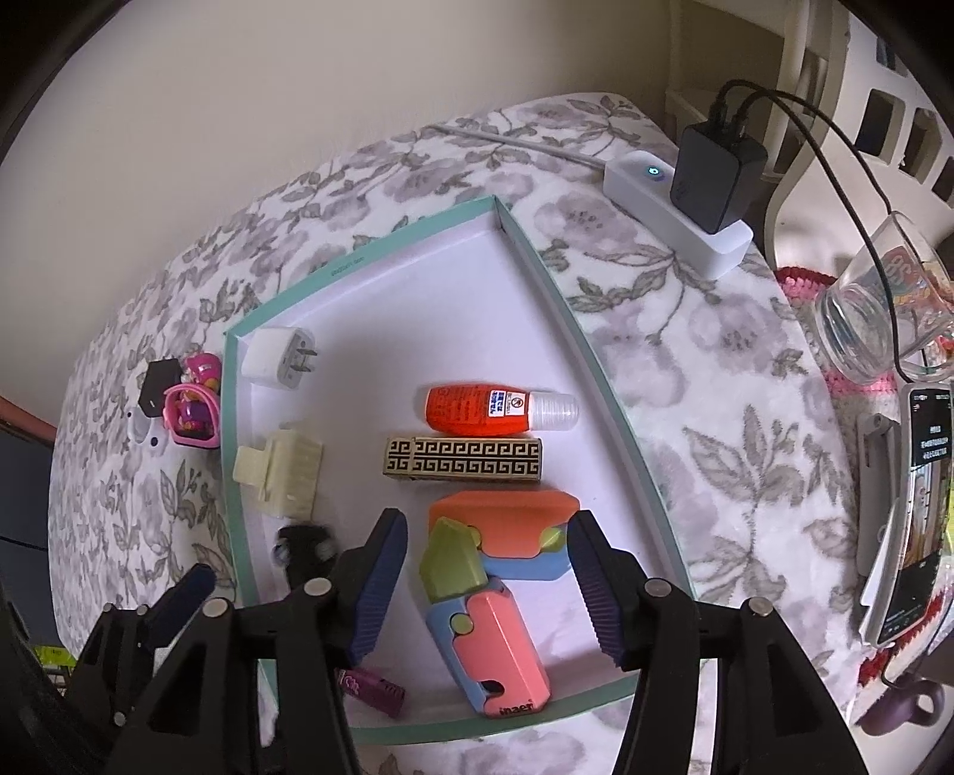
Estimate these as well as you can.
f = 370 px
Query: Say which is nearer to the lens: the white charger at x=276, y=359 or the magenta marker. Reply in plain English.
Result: For the white charger at x=276, y=359 versus the magenta marker, closer to the camera is the magenta marker.
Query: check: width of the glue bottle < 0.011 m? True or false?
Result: false
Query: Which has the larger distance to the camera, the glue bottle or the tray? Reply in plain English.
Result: Checking the glue bottle against the tray, the farther from the camera turns out to be the tray.
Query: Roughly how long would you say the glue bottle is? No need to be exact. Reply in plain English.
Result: The overall length of the glue bottle works out to 0.08 m.
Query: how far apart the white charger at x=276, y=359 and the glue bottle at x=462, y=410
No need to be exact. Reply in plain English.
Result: A string stretched from the white charger at x=276, y=359 to the glue bottle at x=462, y=410 would measure 0.13 m.
